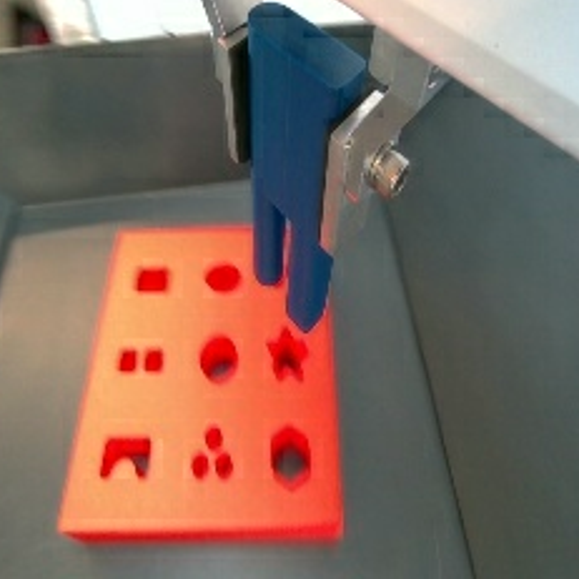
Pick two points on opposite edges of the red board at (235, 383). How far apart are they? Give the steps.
Physical size ≈ 22.9 cm
Opposite edges: (88, 383), (334, 383)
Size in pixels = 334 - 88 = 246 px
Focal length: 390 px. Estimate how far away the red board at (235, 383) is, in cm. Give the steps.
Depth = focal length * physical size / size in pixels = 390 * 22.9 / 246 = 36.3 cm
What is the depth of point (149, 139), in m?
0.483
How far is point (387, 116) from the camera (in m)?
0.103
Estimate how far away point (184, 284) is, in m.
0.410
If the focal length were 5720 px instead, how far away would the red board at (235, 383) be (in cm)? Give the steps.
Depth = focal length * physical size / size in pixels = 5720 * 22.9 / 246 = 532.5 cm
